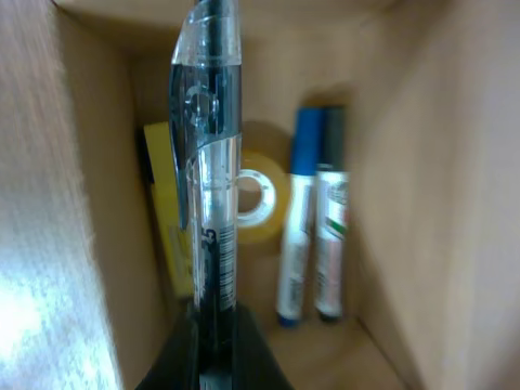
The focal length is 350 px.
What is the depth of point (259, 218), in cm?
21.2
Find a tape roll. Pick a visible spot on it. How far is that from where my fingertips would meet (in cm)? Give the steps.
Where the fingertips would meet: at (217, 323), depth ≈ 9.5 cm
Tape roll: at (260, 222), depth ≈ 21.3 cm
Forward = object depth - fingertip depth = 21.3 - 9.5 = 11.8 cm
Right of the fingertips ≈ 2.6 cm
Down from the fingertips ≈ -1.8 cm
Total distance = sqrt(forward^2 + right^2 + down^2) = sqrt(11.8^2 + 2.6^2 + (-1.8)^2) = 12.2 cm
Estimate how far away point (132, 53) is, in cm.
19.7
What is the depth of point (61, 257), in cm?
23.4
